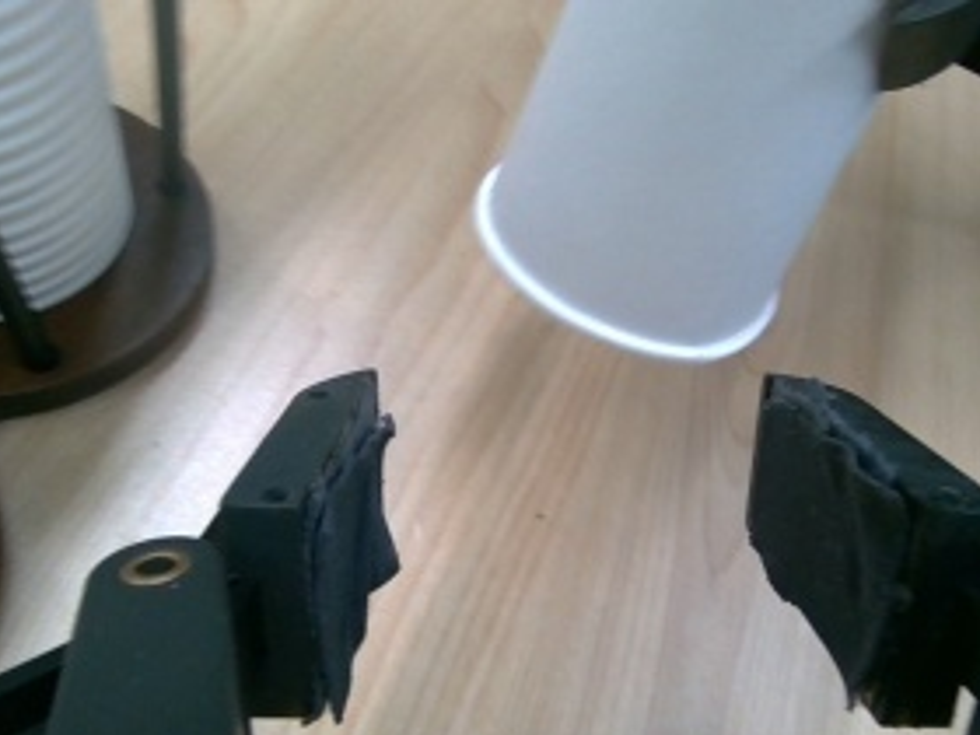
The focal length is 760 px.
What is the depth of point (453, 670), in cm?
17.9
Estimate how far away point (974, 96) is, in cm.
39.5
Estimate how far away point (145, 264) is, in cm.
19.9
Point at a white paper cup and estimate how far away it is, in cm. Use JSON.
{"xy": [701, 96], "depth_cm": 12.4}
